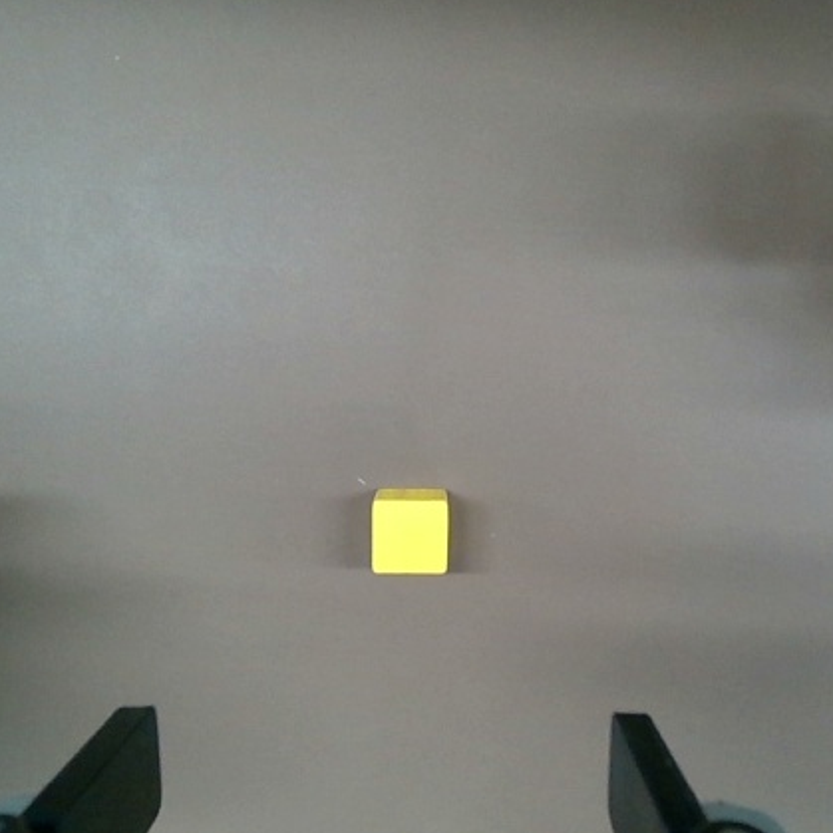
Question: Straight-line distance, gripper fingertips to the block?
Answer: 34.3 cm from the fingertips.

